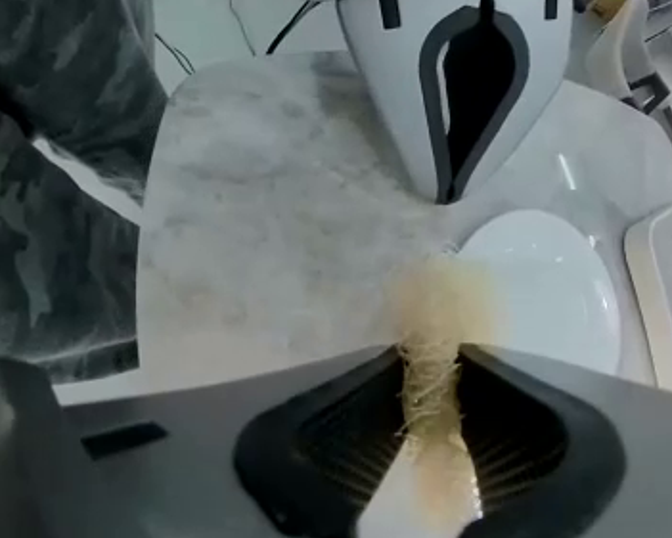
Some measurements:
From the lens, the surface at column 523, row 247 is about 15.4 cm away.
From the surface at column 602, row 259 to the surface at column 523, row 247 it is 9.7 cm.
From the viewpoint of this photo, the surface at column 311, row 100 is 15.5 cm away.
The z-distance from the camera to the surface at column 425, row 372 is 10.2 cm.
